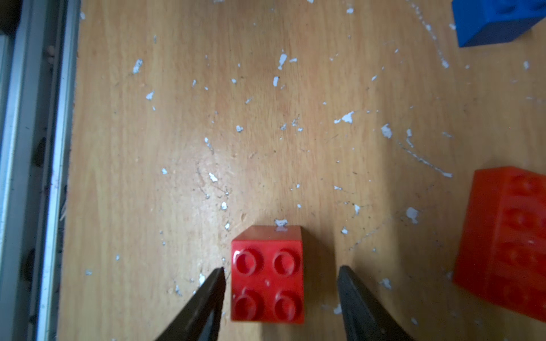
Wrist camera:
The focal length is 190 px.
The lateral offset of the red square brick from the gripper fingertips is 0.4 centimetres left.
